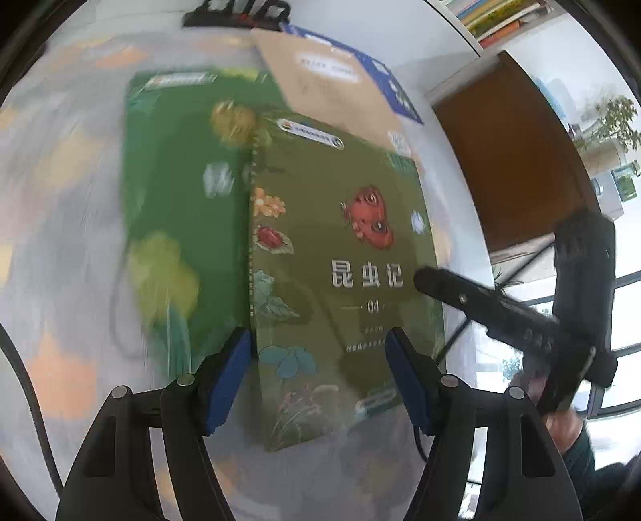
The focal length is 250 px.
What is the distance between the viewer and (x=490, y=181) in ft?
1.220

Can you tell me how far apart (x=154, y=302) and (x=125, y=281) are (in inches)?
0.79

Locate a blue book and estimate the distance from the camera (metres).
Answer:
(384, 76), 0.306 metres

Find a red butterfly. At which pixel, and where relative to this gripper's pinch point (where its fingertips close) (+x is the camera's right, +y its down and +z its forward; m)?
[368, 215], offset (0.038, -0.073, 0.047)

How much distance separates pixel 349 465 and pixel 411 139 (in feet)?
1.183

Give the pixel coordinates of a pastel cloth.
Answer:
(60, 200)

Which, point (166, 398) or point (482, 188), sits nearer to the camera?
point (166, 398)

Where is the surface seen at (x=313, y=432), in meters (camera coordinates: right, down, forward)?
(-0.003, 0.094, 0.119)

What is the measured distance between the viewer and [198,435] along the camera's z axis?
0.171 feet

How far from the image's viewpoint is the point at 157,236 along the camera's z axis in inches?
4.30

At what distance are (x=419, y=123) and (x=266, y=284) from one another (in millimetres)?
356

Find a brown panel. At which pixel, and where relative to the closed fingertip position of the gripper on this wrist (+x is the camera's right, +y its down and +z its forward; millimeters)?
(508, 160), offset (358, -235, 196)

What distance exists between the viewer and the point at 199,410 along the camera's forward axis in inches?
2.46

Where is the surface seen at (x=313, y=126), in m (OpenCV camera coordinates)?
(-0.004, -0.110, 0.171)

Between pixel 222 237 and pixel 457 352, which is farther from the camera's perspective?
pixel 457 352

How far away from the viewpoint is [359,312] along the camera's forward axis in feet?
0.501

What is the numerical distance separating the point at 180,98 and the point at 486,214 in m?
0.501

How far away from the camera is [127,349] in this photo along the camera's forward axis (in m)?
0.091

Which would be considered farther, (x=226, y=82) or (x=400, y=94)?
(x=400, y=94)

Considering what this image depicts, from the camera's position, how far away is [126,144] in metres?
0.105

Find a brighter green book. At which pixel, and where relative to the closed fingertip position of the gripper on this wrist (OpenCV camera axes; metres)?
(180, 200), offset (-0.077, -0.072, -0.011)

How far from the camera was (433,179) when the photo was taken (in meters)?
0.282

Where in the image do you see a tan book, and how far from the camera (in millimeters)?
(320, 84), 202 millimeters
